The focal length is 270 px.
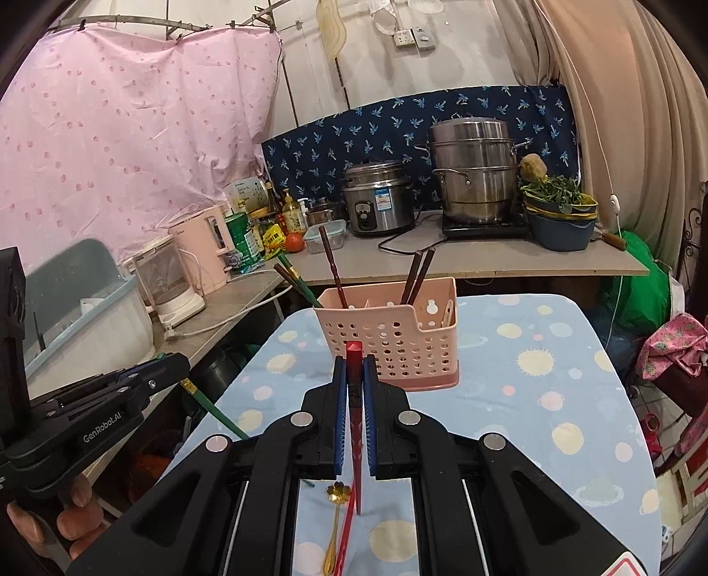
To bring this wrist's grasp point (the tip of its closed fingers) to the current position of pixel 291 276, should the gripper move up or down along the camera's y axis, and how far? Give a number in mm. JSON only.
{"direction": "up", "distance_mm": 64}

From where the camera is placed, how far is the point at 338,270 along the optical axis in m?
0.762

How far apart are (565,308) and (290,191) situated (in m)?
1.286

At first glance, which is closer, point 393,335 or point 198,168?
point 393,335

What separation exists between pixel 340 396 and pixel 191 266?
796 millimetres

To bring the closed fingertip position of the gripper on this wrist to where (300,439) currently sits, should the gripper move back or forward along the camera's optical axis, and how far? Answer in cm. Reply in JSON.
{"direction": "back", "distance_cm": 5.9}

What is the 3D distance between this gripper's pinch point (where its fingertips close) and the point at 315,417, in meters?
0.053

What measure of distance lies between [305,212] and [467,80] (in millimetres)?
975

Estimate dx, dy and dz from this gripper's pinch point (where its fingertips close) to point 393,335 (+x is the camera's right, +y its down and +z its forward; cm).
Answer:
(4.6, 1.1, 21.4)

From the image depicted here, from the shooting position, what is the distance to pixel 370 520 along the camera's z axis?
22.2 centimetres

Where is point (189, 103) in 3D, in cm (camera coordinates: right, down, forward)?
(-68.3, -79.7, 75.5)

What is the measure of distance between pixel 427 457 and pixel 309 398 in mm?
48

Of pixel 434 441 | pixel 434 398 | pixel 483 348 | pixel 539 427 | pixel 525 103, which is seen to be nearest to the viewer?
pixel 434 441

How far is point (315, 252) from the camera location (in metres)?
0.949

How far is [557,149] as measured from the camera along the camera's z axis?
72.0cm

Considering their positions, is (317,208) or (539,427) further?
(317,208)

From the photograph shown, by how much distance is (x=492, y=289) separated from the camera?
0.634 meters

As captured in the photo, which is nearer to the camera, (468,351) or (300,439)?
(300,439)

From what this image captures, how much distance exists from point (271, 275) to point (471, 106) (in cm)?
99.6

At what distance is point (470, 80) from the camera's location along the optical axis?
84.7cm

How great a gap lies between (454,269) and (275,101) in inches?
50.18

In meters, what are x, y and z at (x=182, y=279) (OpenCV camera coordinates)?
(-0.514, -0.055, 0.698)

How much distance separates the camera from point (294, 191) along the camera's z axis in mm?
1306

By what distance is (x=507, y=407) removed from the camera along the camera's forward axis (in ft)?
0.992

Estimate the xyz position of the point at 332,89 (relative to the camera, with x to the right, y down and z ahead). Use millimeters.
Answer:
(-113, -1005, 1041)

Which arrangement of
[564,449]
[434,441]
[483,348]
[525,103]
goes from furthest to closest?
[525,103] > [483,348] > [564,449] > [434,441]

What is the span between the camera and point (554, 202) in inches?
20.58
